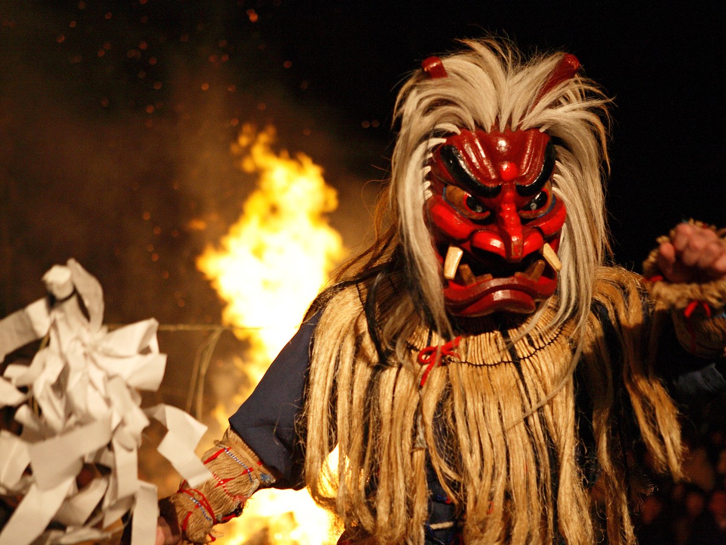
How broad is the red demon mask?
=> Roughly 0.20 m.
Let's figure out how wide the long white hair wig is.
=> Roughly 0.37 m.
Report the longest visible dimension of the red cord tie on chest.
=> Roughly 0.10 m.
